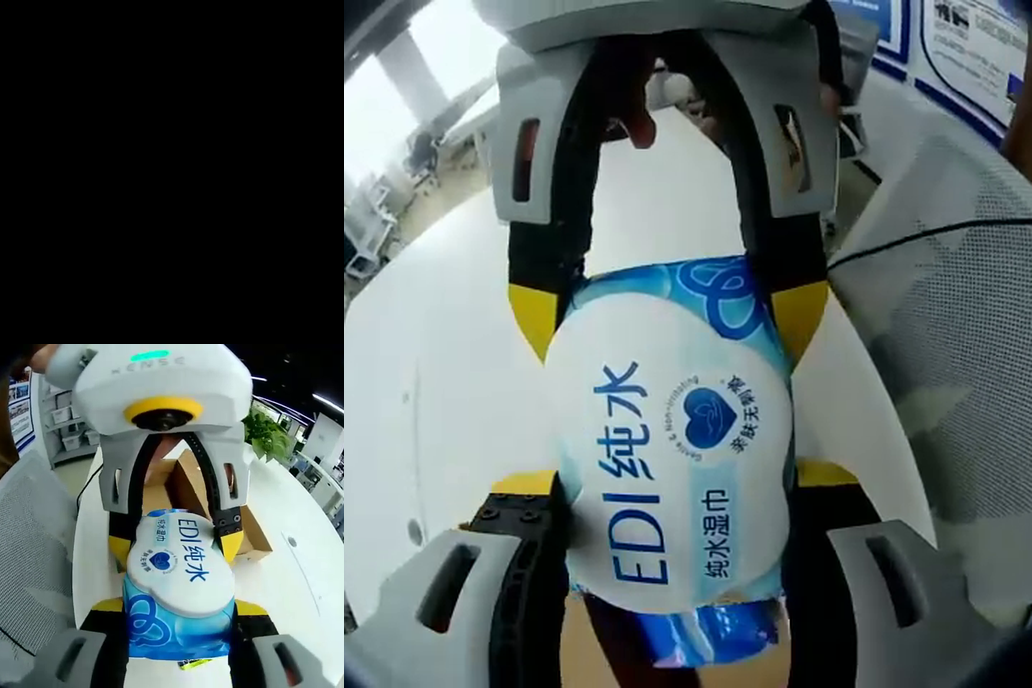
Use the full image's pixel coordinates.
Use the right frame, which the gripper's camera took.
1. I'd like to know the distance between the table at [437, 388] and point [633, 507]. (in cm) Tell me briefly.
They're about 40.5 cm apart.
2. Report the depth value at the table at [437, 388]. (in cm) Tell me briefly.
The depth is 31.3 cm.
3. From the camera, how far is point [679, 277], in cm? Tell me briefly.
I'd estimate 9.1 cm.
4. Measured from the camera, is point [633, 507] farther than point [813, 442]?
No
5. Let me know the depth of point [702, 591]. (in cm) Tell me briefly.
Close to 7.4 cm.
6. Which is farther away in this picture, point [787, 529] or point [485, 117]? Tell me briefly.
It's point [485, 117].
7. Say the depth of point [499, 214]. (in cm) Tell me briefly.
Looks like 7.8 cm.
